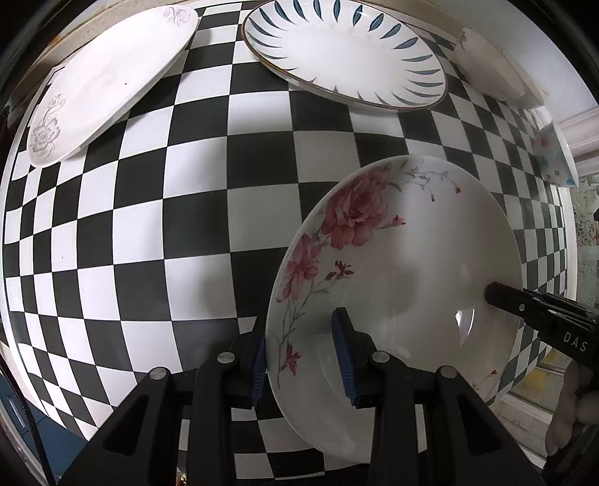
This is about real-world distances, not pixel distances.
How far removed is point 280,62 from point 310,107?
0.168ft

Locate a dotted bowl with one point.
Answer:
(554,157)

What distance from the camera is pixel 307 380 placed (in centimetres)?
10.9

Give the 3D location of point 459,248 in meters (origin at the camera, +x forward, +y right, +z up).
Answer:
(0.138, 0.114, 0.004)

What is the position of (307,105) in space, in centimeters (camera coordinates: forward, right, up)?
(13.6, 0.4, 10.3)

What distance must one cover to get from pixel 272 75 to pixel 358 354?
0.186 m

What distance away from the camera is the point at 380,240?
128mm

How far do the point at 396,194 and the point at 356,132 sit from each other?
56mm

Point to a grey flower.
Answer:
(112,79)

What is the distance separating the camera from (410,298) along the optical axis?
0.134 m

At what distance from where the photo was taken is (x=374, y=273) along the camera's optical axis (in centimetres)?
13.0

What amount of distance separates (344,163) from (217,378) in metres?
0.135

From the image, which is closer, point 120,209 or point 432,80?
point 120,209

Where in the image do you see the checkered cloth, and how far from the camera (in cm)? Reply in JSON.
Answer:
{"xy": [150, 224], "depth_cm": 11.9}

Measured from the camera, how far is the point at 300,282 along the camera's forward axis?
10.4 centimetres

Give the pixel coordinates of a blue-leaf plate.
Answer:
(348, 56)

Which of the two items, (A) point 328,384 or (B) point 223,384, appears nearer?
(B) point 223,384

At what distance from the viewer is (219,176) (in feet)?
0.413

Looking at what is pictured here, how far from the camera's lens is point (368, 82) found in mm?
141

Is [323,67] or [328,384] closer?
[328,384]

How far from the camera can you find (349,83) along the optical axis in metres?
0.139
